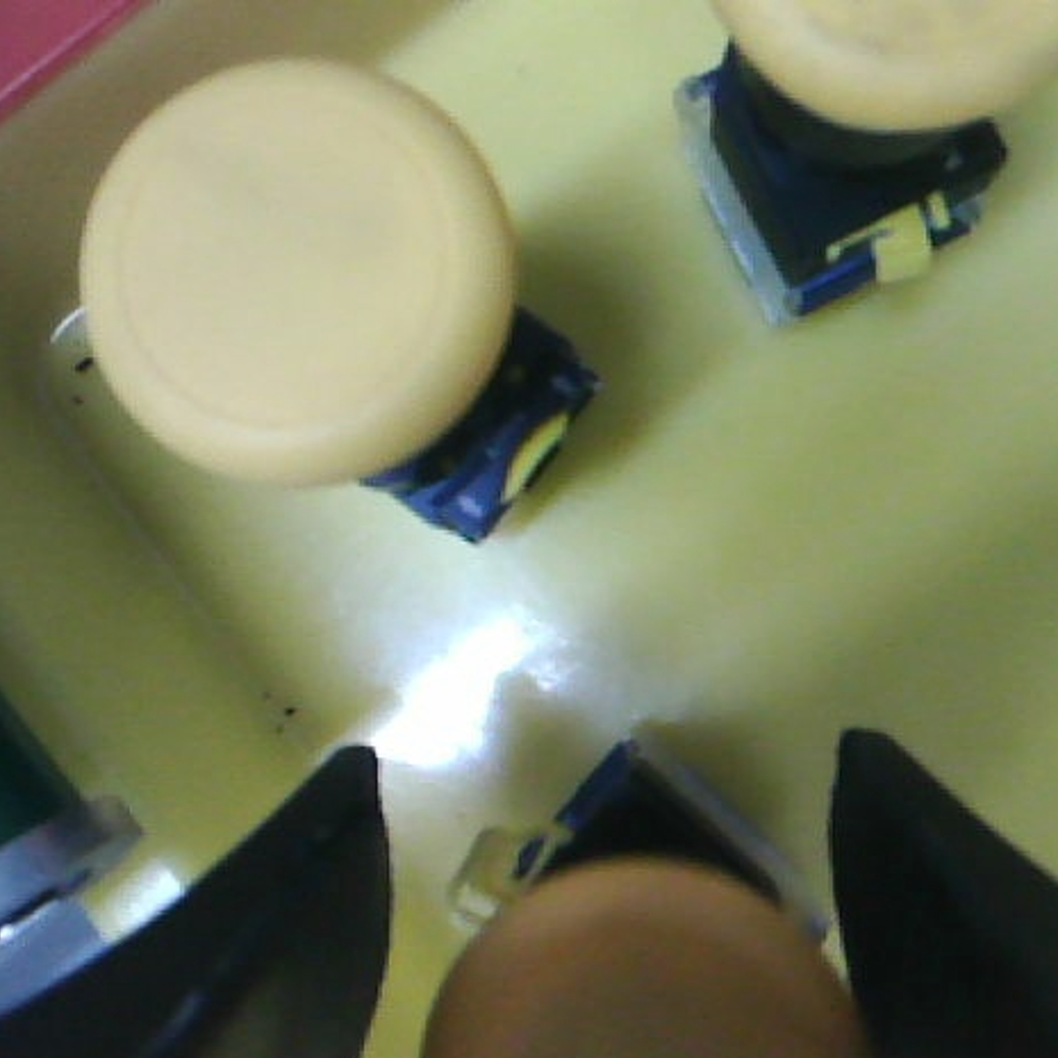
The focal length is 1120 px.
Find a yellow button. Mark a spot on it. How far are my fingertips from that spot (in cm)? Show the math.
Where the fingertips would meet: at (633, 827), depth ≈ 11.7 cm
Yellow button: at (301, 251), depth ≈ 9.9 cm
Ahead = object depth - fingertip depth = 9.9 - 11.7 = -1.8 cm
Right of the fingertips ≈ -3.0 cm
Down from the fingertips ≈ -5.6 cm
Distance = sqrt(ahead^2 + right^2 + down^2) = sqrt((-1.8)^2 + (-3.0)^2 + (-5.6)^2) = 6.6 cm
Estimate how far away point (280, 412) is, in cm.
9.8
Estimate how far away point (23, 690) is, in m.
0.135
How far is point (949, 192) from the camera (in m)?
0.139
